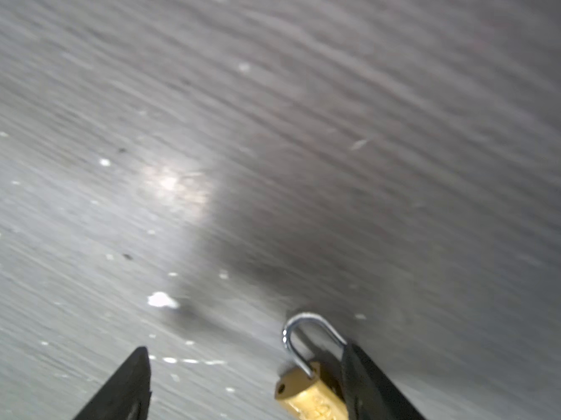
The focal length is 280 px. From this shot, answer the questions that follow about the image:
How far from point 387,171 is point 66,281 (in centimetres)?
11.8

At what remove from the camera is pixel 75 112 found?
2.95 inches

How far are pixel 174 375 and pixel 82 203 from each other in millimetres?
75

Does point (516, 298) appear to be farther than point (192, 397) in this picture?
No

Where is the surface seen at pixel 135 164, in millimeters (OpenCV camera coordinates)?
(-44, -13, 80)

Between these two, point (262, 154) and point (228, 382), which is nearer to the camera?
point (262, 154)

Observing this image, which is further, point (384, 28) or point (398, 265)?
point (398, 265)

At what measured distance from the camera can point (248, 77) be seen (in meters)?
0.069

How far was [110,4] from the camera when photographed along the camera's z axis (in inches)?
2.52

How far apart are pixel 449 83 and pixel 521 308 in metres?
0.062

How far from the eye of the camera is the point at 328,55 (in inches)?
2.59

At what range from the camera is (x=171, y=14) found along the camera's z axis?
0.210ft

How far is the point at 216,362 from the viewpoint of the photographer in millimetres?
109

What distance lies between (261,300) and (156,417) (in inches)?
3.41

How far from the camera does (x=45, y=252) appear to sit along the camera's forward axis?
9.7 cm

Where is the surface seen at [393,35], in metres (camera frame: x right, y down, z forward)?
(0.024, -0.036, 0.063)

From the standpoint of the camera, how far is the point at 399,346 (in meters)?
0.097

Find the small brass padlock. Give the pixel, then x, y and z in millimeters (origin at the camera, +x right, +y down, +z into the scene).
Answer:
[314,403], at (11, 61, 100)
